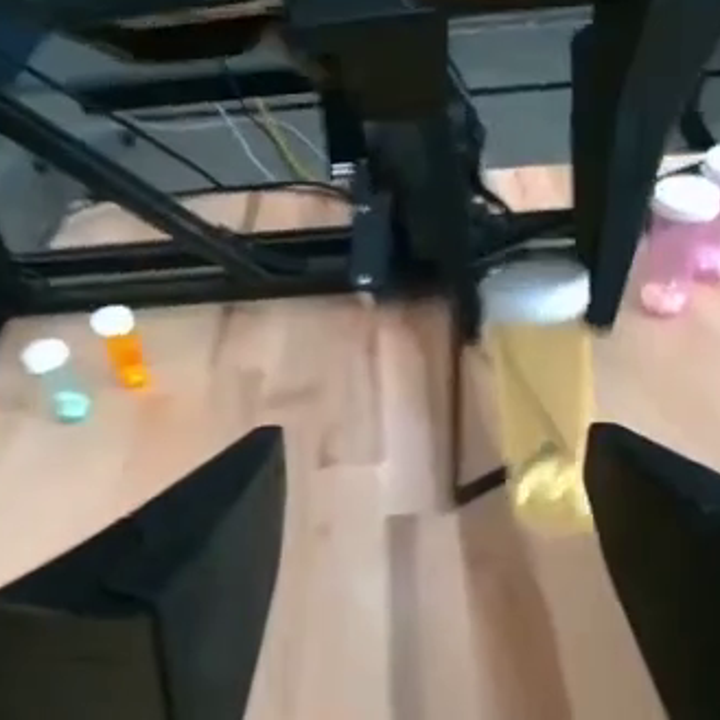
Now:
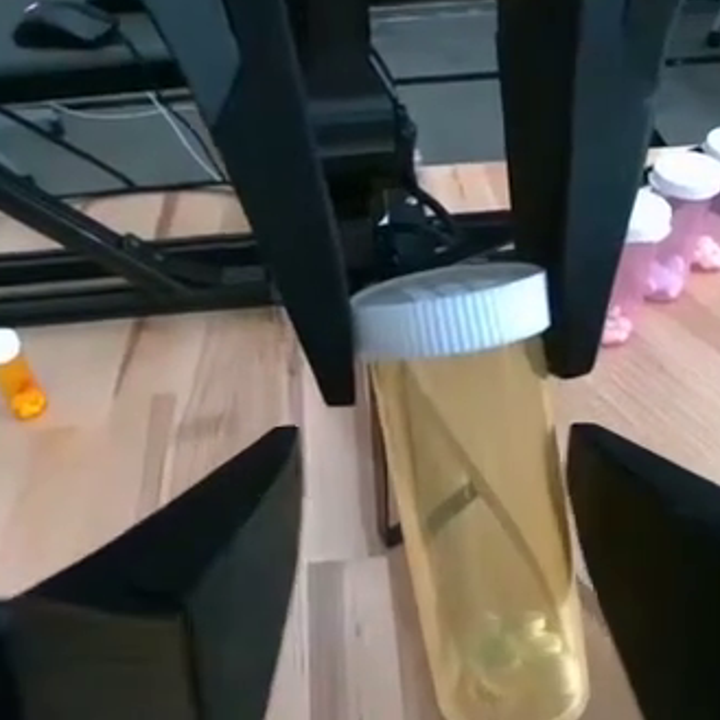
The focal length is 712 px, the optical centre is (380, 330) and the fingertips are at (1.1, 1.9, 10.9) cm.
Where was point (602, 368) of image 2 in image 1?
[659, 336]
